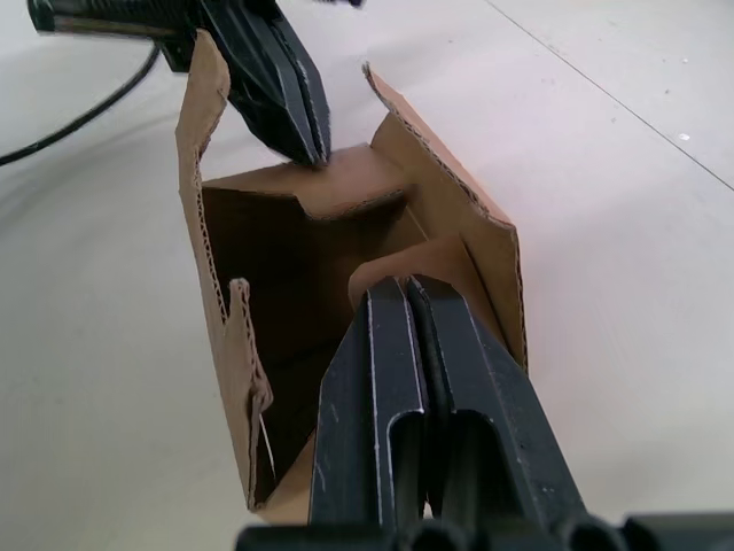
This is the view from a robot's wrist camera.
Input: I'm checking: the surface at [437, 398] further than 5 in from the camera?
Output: no
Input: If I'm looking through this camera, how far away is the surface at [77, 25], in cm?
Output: About 14.4 cm from the camera.
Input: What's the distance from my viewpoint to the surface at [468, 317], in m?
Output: That's 0.074 m.
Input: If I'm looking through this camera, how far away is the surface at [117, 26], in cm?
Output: The surface at [117, 26] sits about 14.8 cm away.
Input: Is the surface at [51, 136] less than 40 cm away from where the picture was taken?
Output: yes
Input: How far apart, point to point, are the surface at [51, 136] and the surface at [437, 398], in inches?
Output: Best guess: 11.9 in.
